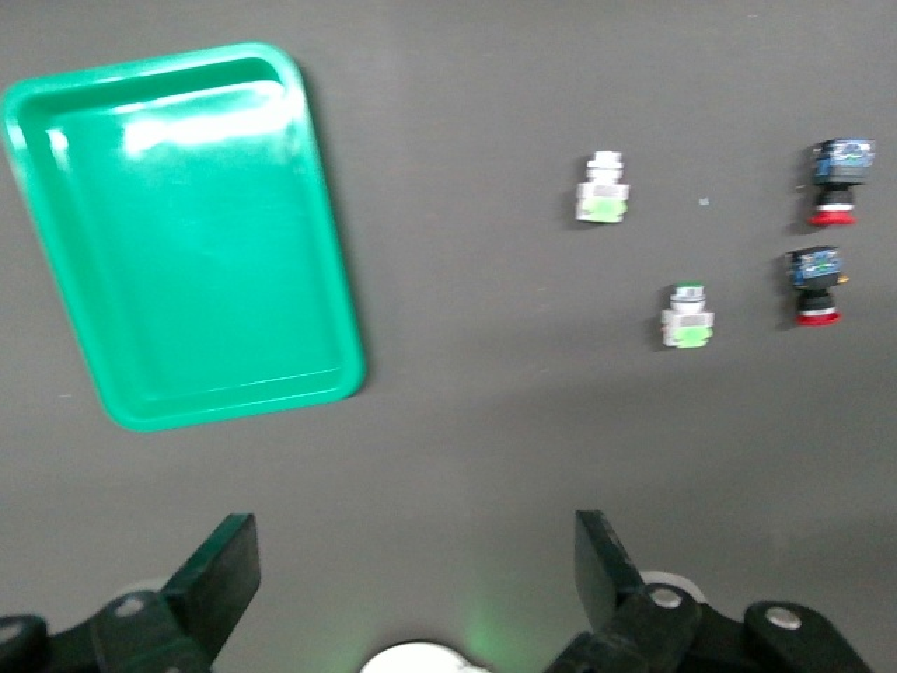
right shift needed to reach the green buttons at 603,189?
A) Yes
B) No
A)
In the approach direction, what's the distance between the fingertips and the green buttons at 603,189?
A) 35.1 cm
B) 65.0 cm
A)
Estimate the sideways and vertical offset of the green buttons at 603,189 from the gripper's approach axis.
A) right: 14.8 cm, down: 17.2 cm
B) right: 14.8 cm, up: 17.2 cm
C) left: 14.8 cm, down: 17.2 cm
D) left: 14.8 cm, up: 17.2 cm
B)
